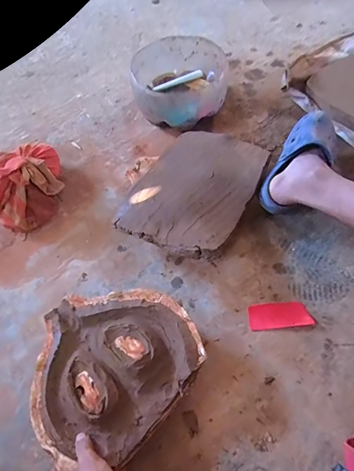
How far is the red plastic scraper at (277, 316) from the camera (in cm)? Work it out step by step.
Opposite edges: (248, 322), (311, 316)
True size ≈ 11.5 cm
Size in the image = √((311 − 248)² + (322 − 316)²) = 63 px
Focal length ≈ 340 px
Depth = focal length × true size ÷ size in the image = 340 × 11.5 ÷ 63 = 62.1 cm
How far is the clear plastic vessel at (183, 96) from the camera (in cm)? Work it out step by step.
Opposite edges: (130, 82), (228, 82)
True size ≈ 25.1 cm
Size in the image = 228 − 130 = 98 px
Depth = focal length × true size ÷ size in the image = 340 × 25.1 ÷ 98 = 87.1 cm
